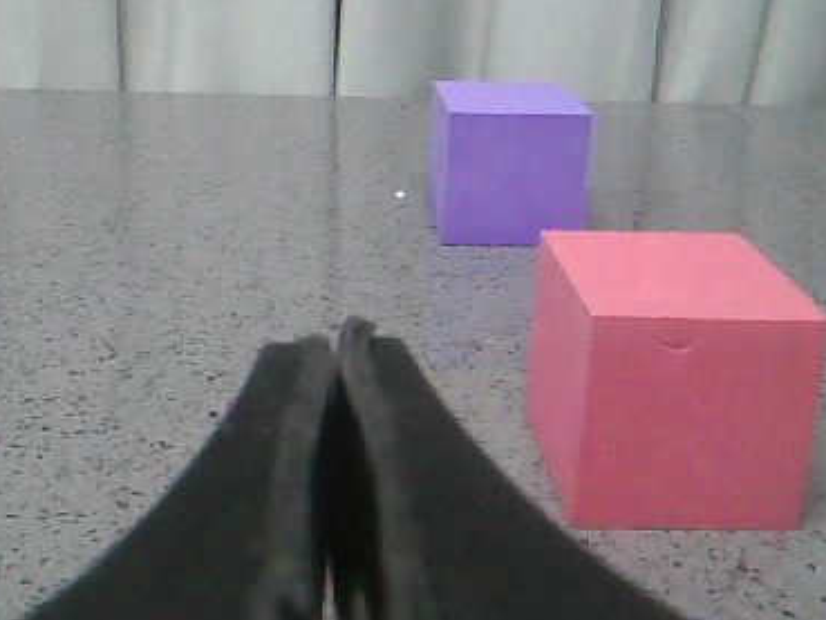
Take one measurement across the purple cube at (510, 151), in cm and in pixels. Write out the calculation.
True size: about 7.0 cm
Edges: (507, 242), (513, 84)
Size in the image = sqrt((513 - 507)^2 + (242 - 84)^2) = 158 px
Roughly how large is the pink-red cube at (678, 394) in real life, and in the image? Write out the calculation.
True size: about 8.0 cm
Edges: (676, 526), (681, 233)
Size in the image = sqrt((681 - 676)^2 + (526 - 233)^2) = 293 px
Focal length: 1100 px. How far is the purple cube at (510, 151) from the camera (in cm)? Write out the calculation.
Depth = focal length * true size / size in the image = 1100 * 7.0 / 158 = 48.7 cm
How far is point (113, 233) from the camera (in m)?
0.480
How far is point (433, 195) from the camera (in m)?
0.505
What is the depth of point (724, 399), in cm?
27.7
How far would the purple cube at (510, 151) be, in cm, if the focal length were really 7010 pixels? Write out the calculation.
Depth = focal length * true size / size in the image = 7010 * 7.0 / 158 = 310.6 cm
